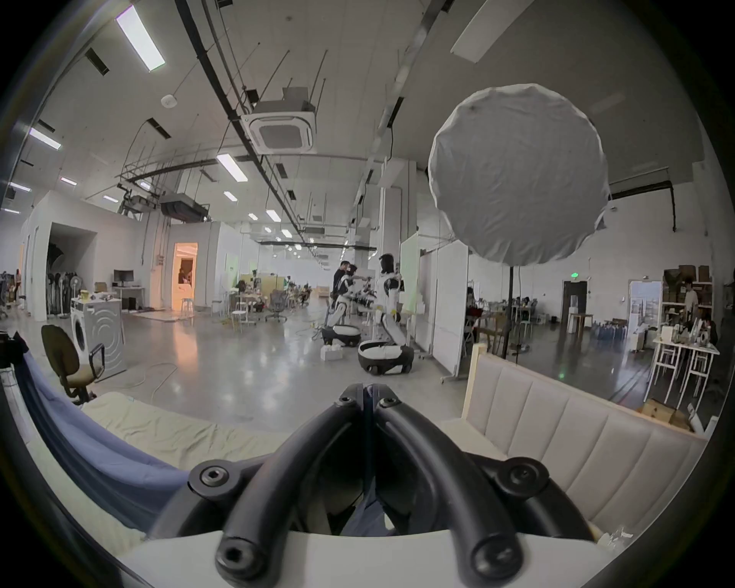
Prompt: Camera distance of the surface at (x=386, y=318) (m)? Answer in JSON.
Response: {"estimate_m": 2.78}

Prompt: Checking: how far is the surface at (x=381, y=351) from my camera right now (m)? Answer in JSON.
Response: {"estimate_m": 2.67}

Prompt: If I drew a straight line from the surface at (x=188, y=360) to the surface at (x=352, y=373), how long would it be (m)? Answer in JSON.
Response: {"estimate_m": 2.39}

Prompt: How much distance separates the camera from the surface at (x=352, y=373) (m)? Answer in JSON.
Response: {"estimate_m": 2.73}

Prompt: How far is the surface at (x=334, y=391) from me, looking through this camera (m)? Answer in JSON.
Response: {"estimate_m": 2.20}

Prompt: I want the one farther from the camera, the surface at (x=188, y=360) or the surface at (x=346, y=208). Answer in JSON.
Response: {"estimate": "surface at (x=346, y=208)"}

